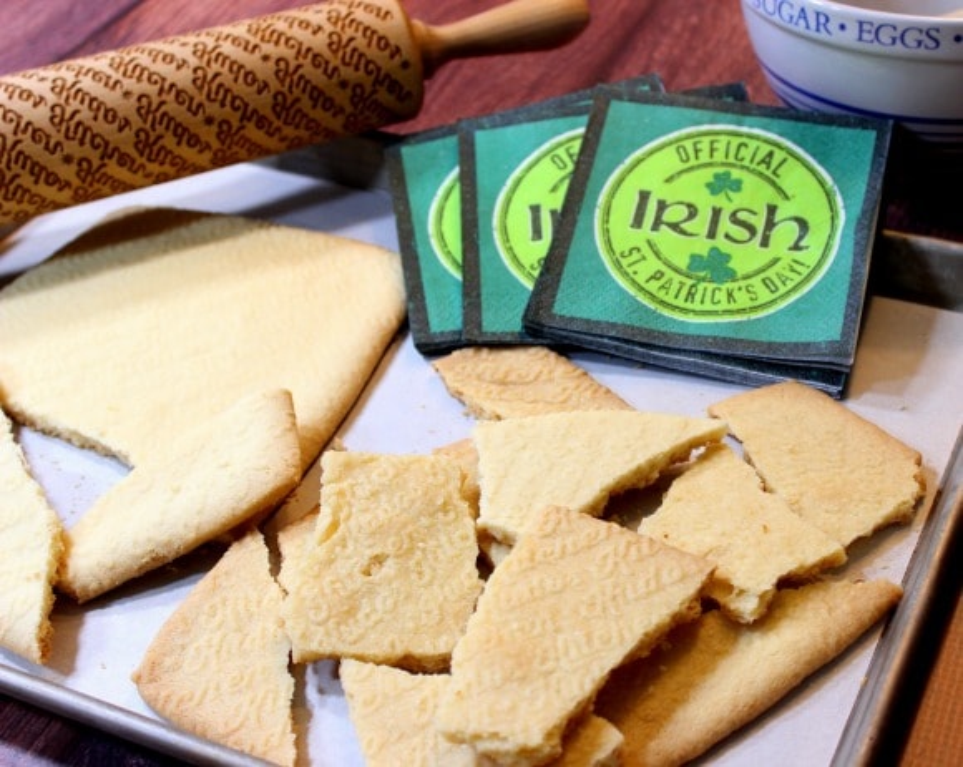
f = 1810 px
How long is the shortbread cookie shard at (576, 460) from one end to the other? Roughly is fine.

0.09 meters

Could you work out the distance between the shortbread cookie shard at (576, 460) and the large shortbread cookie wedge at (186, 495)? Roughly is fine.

0.15 meters

